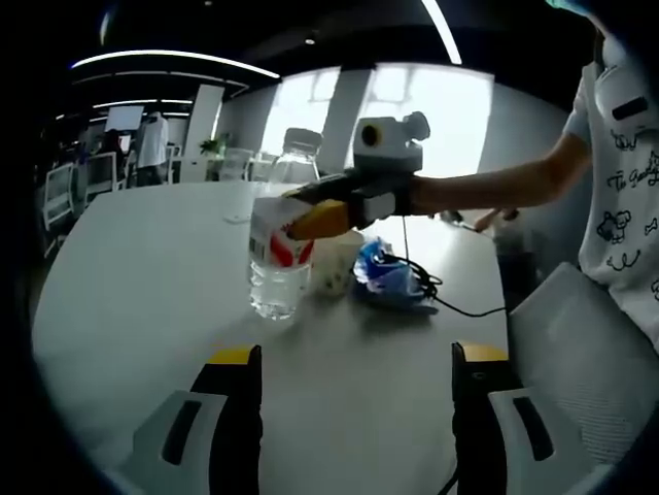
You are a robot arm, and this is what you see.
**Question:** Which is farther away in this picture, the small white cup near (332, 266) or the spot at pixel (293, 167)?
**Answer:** The small white cup near (332, 266).

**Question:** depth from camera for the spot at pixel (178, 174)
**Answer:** 2.061 m.

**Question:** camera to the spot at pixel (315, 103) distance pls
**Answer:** 2.969 m.

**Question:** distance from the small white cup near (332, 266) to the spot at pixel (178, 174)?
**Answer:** 3.062 m.

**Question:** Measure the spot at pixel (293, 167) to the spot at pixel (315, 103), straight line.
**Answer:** 3.758 m.

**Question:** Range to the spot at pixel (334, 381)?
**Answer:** 0.165 m.

